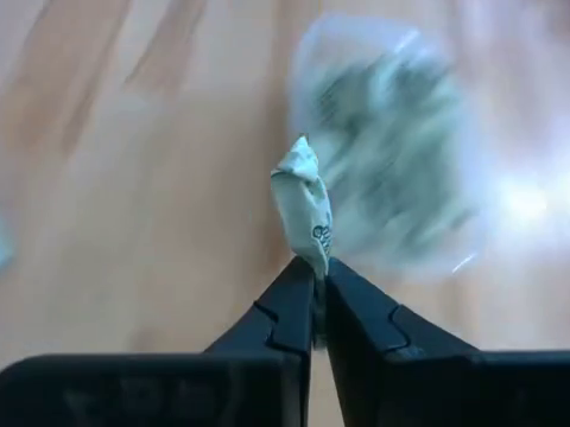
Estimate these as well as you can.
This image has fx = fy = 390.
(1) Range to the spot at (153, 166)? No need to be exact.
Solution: 0.20 m, roughly.
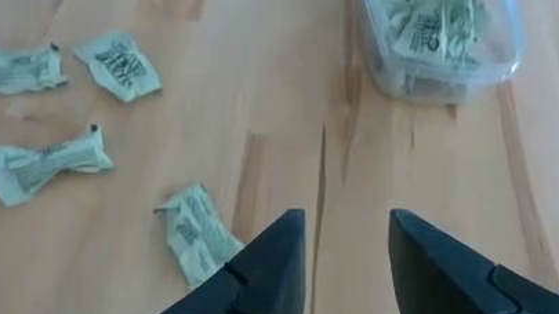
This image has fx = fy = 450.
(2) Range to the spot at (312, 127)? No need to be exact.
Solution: 0.27 m, roughly.
